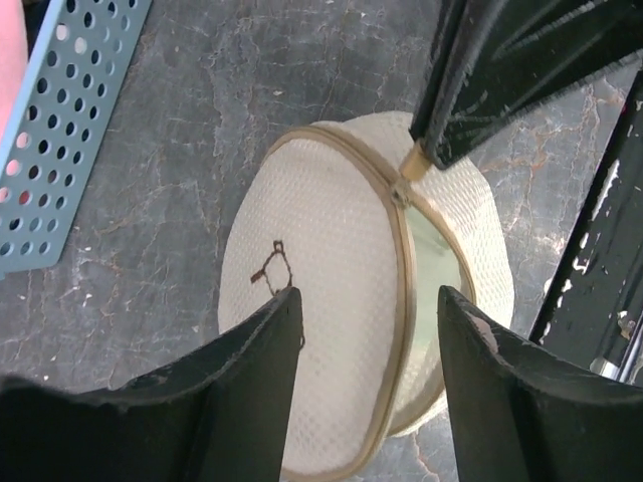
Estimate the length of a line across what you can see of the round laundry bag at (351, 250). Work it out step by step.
Real size ~ 13.4 cm
Opposite edges: (298, 128), (426, 421)
Apparent size = sqrt((426 - 298)**2 + (421 - 128)**2) = 320 px
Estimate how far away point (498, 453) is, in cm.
7.5
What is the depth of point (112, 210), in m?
0.289
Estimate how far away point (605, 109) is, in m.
0.304
